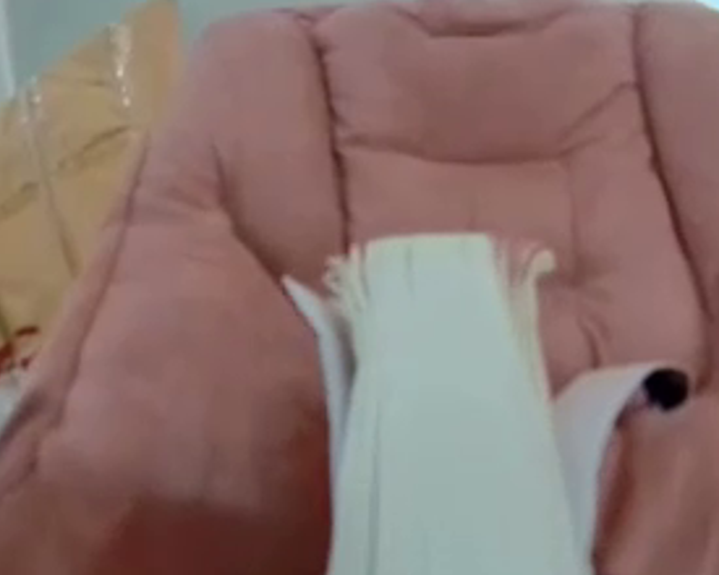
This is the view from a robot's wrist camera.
- measured depth of the point at (362, 155): 398 millimeters
- the point at (545, 82) vs the point at (152, 205) nearer: the point at (152, 205)
- the point at (325, 236) depth: 361 millimeters
